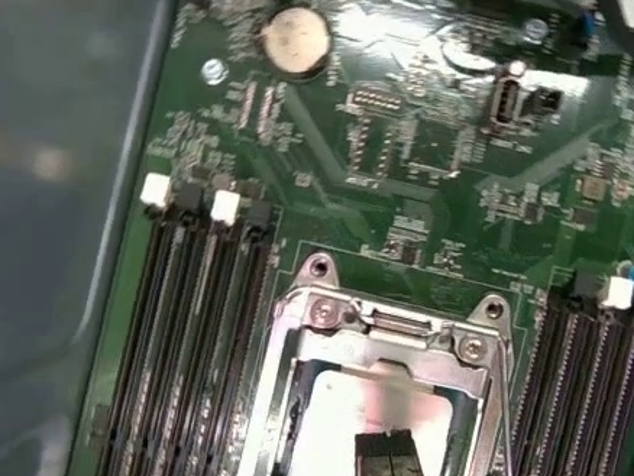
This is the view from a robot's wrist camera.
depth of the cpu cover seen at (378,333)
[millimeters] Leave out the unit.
173
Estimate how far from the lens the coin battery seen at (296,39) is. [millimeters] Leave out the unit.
173
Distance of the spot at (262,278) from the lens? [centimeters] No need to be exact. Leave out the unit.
18
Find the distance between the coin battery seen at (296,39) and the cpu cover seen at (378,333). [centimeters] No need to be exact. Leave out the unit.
9
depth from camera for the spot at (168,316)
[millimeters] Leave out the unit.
181
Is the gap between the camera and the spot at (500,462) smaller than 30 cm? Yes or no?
Yes.
